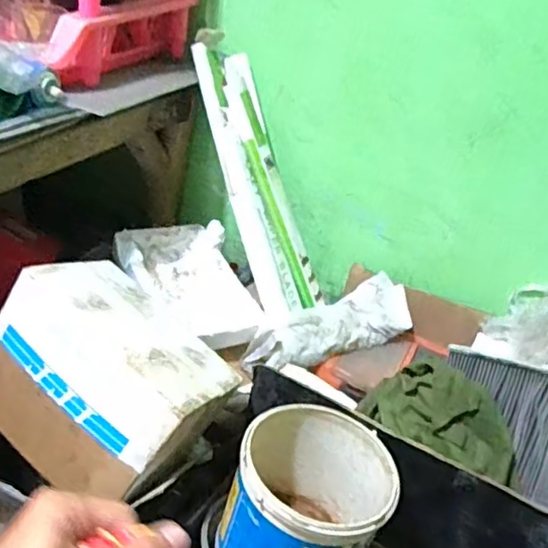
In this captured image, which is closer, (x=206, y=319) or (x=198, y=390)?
(x=198, y=390)

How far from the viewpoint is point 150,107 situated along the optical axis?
37.56 inches

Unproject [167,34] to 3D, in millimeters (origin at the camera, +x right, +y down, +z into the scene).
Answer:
(-171, -374, 995)

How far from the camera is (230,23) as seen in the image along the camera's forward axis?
40.13 inches

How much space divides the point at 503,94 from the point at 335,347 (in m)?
0.430

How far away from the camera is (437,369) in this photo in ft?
2.692

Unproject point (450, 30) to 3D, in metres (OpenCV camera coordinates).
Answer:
(0.241, -0.334, 0.925)

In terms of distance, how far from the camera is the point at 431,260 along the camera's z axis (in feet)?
3.452

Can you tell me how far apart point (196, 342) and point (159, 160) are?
37.4cm

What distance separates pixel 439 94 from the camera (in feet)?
3.141

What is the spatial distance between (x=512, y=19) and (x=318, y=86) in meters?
0.275

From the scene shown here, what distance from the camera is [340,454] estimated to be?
0.792 meters

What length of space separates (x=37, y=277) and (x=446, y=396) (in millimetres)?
541

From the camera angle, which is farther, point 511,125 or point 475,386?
point 511,125

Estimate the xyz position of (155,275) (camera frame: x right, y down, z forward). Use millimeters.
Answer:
(-202, 4, 1015)

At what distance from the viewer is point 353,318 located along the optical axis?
1.056 metres

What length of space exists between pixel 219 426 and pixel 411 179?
494 mm

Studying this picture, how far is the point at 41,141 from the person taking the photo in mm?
769

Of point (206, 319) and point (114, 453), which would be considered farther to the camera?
point (206, 319)

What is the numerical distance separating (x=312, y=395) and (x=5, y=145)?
0.496 metres

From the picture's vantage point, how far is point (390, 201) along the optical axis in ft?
3.401

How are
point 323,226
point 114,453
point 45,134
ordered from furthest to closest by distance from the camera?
point 323,226
point 45,134
point 114,453

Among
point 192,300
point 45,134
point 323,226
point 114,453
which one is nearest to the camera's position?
point 114,453
